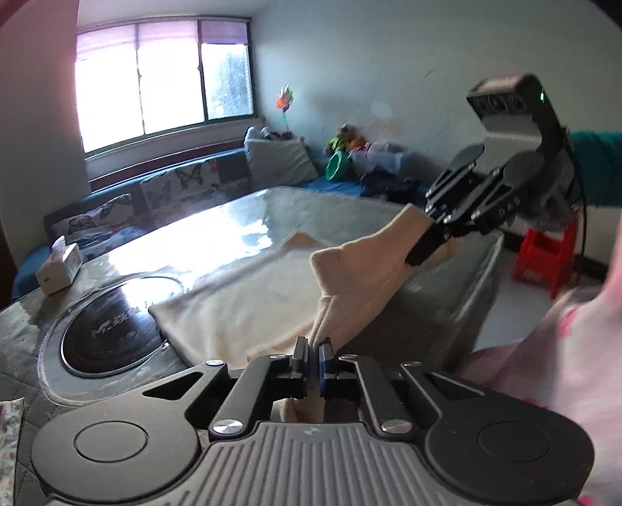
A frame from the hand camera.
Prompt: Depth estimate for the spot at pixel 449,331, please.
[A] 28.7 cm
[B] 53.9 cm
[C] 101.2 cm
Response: A

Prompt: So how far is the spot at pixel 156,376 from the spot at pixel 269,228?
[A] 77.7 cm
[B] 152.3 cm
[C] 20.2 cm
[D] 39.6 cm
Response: D

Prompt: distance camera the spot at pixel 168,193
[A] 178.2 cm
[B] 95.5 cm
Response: A

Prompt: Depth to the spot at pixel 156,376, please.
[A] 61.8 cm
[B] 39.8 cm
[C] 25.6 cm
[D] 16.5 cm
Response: C

